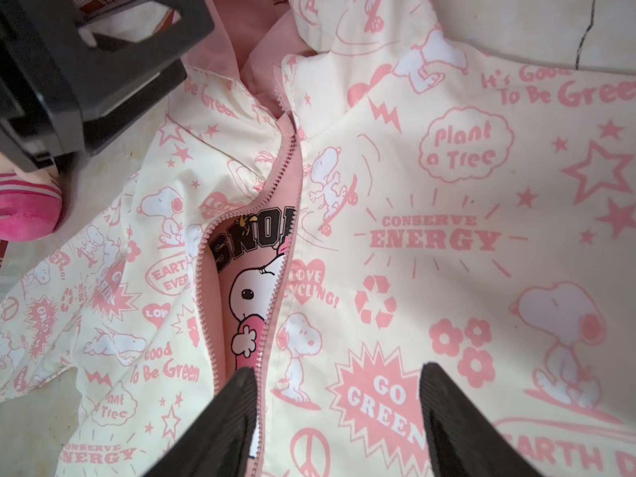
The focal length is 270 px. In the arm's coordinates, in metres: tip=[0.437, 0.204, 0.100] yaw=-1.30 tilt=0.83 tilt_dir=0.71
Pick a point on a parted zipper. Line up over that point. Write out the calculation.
Parted zipper: at (279, 265)
Where the gripper would land: (387, 360)
Error right in the image ~ -0.082 m
Error up in the image ~ 0.057 m
Image right, in the arm's axes = (cos(yaw), sin(yaw)) = (cos(-1.30), sin(-1.30)) = (0.267, -0.964)
Image up, in the arm's axes = (-sin(yaw), cos(yaw)) = (0.964, 0.267)
Move = error right * image right + error up * image up = -0.082 * (0.267, -0.964) + 0.057 * (0.964, 0.267) = (0.033, 0.094) m
New position = tip + move = (0.437, 0.204) + (0.033, 0.094) = (0.470, 0.298) m
Length of the move = sqrt(0.033**2 + 0.094**2) = 0.100 m
Lined up before the move (within 0.02 m)? 0.100 >= 0.02, so no
